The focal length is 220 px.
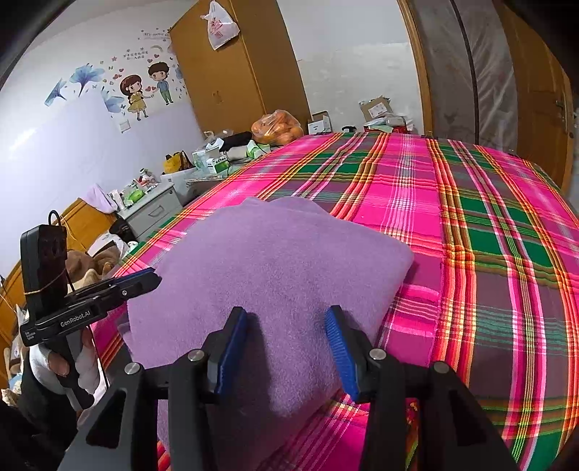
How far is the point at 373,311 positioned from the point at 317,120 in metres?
1.857

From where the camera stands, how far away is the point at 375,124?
3.919 ft

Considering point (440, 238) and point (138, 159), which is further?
point (138, 159)

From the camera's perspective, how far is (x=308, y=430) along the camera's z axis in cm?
9.3

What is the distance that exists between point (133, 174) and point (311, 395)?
1863mm

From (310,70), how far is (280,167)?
1.607 metres

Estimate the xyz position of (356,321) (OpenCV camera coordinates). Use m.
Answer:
(0.039, 0.037, 0.116)

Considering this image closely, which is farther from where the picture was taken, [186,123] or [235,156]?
[186,123]

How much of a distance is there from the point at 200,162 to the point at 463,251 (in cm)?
130.3

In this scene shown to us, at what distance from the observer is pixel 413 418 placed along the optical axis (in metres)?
0.080

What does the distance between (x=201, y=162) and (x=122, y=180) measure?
30.38 inches

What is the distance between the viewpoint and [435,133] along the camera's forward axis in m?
1.208

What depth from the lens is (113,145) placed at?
1.133 m

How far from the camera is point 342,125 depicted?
1.547 metres

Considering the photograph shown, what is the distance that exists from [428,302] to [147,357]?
195 mm

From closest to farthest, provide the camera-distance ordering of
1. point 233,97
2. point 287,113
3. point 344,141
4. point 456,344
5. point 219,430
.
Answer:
point 219,430 → point 456,344 → point 344,141 → point 287,113 → point 233,97

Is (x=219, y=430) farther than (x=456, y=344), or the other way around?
(x=456, y=344)

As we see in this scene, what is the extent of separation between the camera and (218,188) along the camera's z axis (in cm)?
42.7

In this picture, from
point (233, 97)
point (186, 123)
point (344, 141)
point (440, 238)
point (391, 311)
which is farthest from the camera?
point (186, 123)

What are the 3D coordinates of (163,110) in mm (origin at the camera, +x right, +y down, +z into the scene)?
(-1047, -1216, 1358)

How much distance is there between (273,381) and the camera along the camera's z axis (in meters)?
0.094

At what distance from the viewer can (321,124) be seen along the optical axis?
150.6cm

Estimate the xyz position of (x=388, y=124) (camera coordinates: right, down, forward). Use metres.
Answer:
(0.651, -0.837, 1.135)
